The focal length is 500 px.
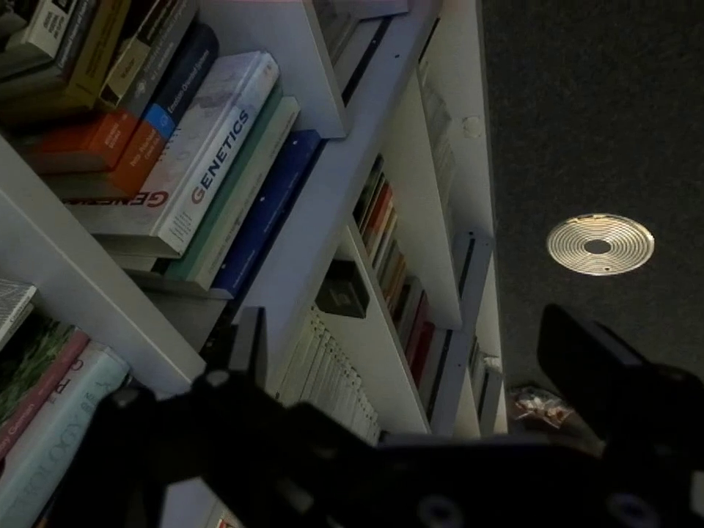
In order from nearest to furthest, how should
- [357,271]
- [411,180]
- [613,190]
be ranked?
[357,271]
[411,180]
[613,190]

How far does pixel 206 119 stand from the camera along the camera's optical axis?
21.99 inches

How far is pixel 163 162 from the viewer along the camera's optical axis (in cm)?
53.9

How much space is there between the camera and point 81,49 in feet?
1.455

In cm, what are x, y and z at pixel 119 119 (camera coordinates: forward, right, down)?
(49.3, -23.8, -14.7)

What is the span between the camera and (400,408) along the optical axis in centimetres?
122.2

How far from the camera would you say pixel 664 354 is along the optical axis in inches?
86.68

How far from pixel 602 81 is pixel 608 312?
1.051 meters

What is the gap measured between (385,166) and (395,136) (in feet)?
0.312

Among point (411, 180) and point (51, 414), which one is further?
point (411, 180)

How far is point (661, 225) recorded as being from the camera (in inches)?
66.38

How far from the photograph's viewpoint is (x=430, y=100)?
1.383 m

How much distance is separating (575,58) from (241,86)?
1085 mm

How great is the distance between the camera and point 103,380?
16.63 inches

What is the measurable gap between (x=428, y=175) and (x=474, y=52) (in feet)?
1.321

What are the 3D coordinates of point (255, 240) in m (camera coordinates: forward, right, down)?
(0.577, -0.113, -0.028)

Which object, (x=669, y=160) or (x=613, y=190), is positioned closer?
(x=669, y=160)

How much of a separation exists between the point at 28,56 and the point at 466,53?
1129 mm

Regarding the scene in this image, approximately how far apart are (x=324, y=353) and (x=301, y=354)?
0.096 meters

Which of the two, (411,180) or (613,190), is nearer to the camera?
(411,180)

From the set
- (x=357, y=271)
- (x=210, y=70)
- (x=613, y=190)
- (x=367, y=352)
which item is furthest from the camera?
(x=613, y=190)

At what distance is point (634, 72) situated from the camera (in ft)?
4.370

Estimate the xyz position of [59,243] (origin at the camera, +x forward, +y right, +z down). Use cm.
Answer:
(30.3, -18.6, -1.3)
